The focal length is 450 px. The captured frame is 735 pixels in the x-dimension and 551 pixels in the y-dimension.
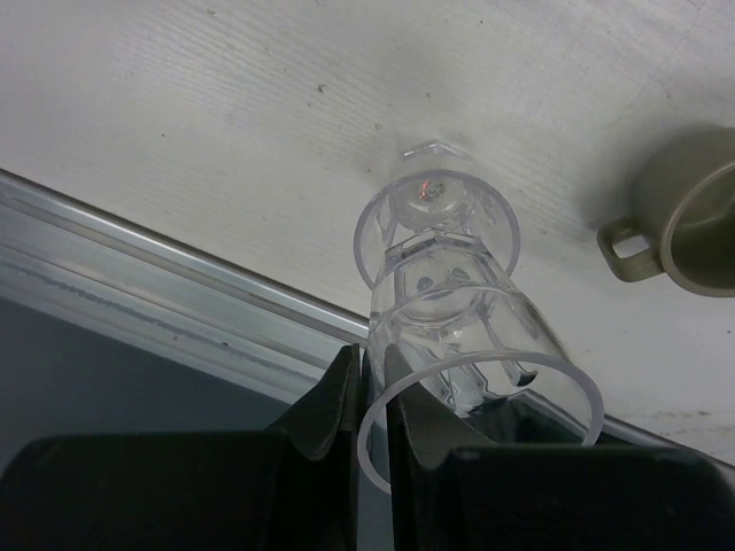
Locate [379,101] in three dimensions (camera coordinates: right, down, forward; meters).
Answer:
(0.001, -0.086, 0.214)

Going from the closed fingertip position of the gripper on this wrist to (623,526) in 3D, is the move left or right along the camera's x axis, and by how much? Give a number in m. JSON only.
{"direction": "right", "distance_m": 0.018}

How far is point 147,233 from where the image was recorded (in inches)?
10.41

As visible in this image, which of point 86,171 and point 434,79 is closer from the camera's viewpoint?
point 434,79

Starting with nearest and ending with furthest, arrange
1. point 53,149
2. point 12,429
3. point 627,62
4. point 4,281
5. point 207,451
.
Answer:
point 207,451
point 627,62
point 53,149
point 4,281
point 12,429

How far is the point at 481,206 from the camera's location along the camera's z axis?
0.765 feet

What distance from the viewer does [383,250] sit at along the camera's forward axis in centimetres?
24.8

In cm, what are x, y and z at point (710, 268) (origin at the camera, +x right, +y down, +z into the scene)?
(15.8, -0.7, 21.2)

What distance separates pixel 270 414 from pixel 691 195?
0.961 feet

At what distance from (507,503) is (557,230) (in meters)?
0.234

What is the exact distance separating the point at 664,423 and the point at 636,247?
151 millimetres

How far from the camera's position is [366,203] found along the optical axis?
243 mm

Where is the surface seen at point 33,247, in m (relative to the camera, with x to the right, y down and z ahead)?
(-0.212, -0.022, 0.275)

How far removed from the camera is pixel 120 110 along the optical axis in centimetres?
22.7

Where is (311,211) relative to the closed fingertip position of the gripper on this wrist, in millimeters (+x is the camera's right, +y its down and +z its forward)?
(-34, -57, 99)

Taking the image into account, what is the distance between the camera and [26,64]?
0.718 feet

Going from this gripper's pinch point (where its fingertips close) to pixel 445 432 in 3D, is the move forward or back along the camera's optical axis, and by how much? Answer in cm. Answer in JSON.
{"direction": "back", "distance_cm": 7.2}

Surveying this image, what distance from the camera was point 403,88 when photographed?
21.1cm

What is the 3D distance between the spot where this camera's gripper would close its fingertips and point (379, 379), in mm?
36

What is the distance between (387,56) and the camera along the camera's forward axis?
0.203 metres

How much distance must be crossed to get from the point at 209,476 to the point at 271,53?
215mm

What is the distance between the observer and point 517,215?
0.240 meters

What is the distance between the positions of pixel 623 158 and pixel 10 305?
38.6 cm

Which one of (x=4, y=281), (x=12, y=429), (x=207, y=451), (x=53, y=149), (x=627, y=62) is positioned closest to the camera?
(x=207, y=451)

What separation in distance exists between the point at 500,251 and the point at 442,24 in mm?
115

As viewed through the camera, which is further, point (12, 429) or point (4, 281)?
point (12, 429)

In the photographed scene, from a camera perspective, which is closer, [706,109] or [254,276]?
[706,109]
